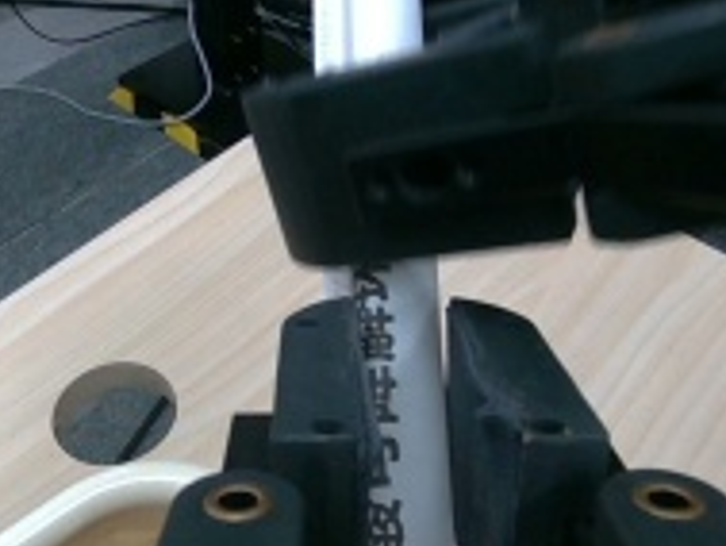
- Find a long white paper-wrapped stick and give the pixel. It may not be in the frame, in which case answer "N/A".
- [393, 432]
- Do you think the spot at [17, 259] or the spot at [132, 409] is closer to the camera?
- The spot at [132, 409].
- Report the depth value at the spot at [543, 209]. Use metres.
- 0.094 m.
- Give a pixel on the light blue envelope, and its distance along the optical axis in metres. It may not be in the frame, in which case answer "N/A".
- N/A
